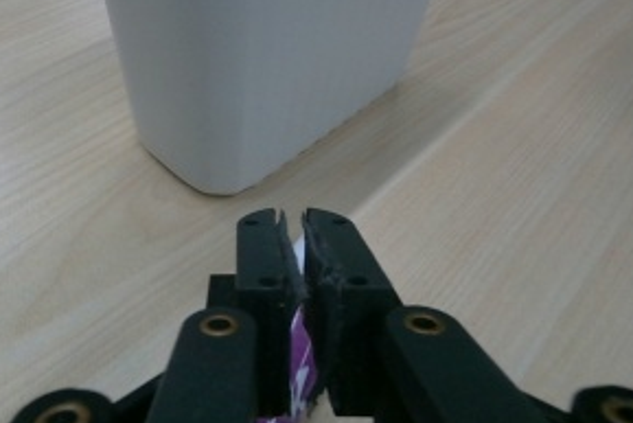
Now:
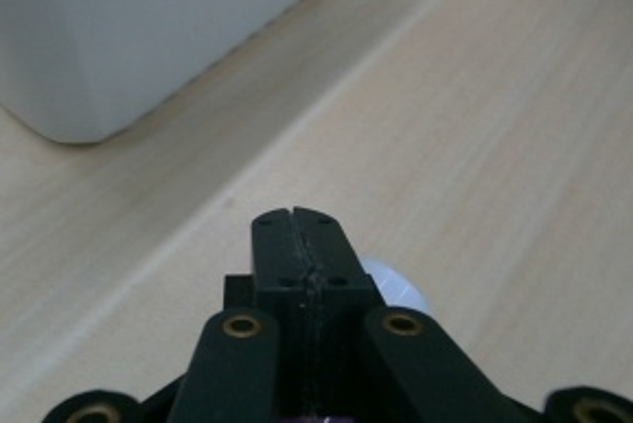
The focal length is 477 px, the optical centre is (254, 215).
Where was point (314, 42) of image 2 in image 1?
[393, 127]
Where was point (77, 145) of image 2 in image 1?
[216, 196]
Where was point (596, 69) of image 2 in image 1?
[629, 156]
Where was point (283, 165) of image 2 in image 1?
[374, 219]
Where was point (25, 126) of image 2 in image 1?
[176, 180]
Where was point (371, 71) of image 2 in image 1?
[440, 150]
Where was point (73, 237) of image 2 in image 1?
[217, 263]
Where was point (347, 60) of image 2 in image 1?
[420, 141]
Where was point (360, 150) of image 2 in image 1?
[434, 211]
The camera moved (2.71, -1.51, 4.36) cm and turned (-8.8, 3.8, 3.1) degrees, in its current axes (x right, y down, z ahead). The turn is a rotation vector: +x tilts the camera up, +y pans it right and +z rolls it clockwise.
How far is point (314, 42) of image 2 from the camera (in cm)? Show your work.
Match in image 1: (393, 127)
Lens distortion: small
With the camera's turn undone = (393, 127) rotated by (8.8, -3.8, -3.1) degrees = (357, 44)
Parallax in x = 357 - 314 = 43 px
Pixels from centre = 357 - 254 = 103 px
Depth = (focal length × move right - pixels from centre × move ahead) / parallax = (477 × 2.71 - 103 × 4.36) / 43 = (1292.67 - 449.08) / 43 = 843.59 / 43 = 19.6 cm
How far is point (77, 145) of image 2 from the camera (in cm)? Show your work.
Match in image 1: (216, 196)
Lens distortion: small
With the camera's turn undone = (216, 196) rotated by (8.8, -3.8, -3.1) degrees = (180, 124)
Parallax in x = 180 - 77 = 103 px
Pixels from centre = 180 - 254 = -74 px
Depth = (focal length × move right - pixels from centre × move ahead) / parallax = (477 × 2.71 - (-74) × 4.36) / 103 = (1292.67 - (-322.64)) / 103 = 1615.31 / 103 = 15.7 cm
